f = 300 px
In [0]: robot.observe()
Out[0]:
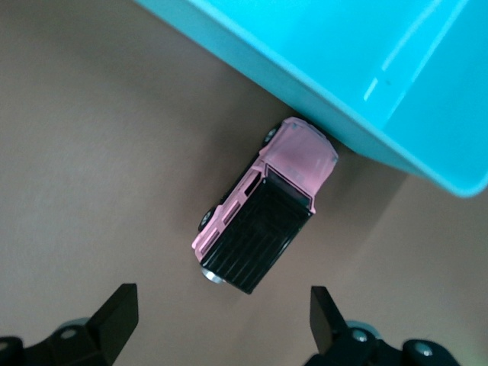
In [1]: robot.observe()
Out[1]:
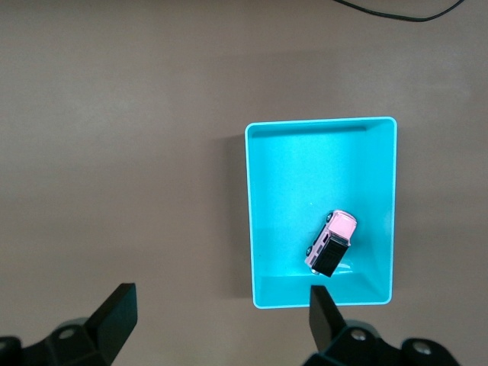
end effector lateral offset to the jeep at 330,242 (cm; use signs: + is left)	-16.6
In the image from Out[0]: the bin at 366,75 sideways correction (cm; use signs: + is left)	-10.4
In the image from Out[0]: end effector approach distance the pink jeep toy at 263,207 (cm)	3.2
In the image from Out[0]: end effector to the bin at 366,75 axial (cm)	7.6
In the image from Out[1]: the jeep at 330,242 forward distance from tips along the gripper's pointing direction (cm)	35.6
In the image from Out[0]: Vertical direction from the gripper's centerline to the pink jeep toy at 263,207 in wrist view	up
